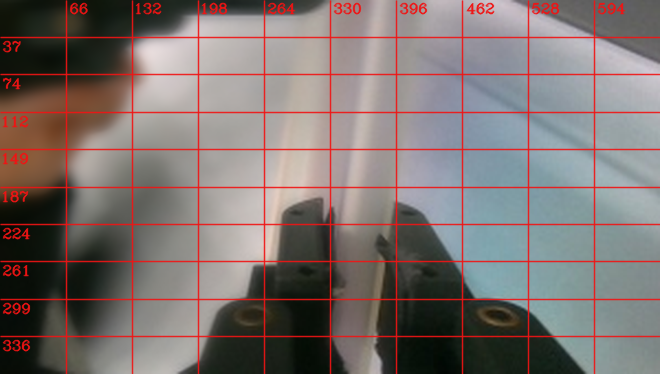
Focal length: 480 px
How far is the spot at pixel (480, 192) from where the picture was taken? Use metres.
0.208 m.

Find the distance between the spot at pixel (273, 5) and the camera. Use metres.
0.122 m.

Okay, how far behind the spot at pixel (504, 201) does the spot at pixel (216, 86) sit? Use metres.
0.106 m.

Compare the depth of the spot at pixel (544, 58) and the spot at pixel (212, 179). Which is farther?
The spot at pixel (212, 179).

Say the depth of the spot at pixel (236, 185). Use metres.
0.275 m.

